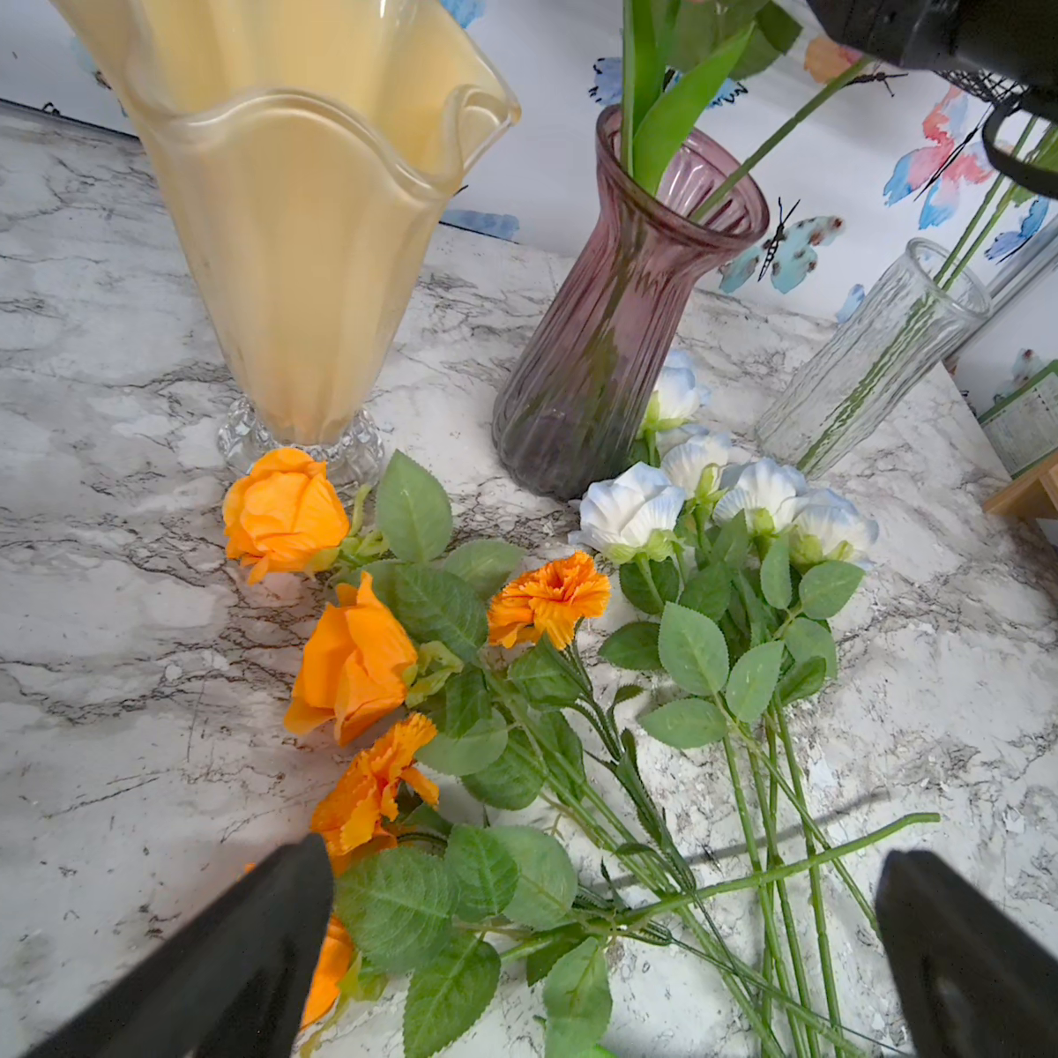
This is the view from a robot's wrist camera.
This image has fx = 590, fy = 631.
- how long is the thing, the orange marigold near 562,592
- 61mm.
- Can you estimate how wide the orange marigold near 562,592 actually is?
- 41mm.
- what is distance of the purple vase near 579,387 to the camera
- 366mm.
- closest to cam between the orange marigold near 562,592 and the creamy yellow vase near 315,115?
- The creamy yellow vase.
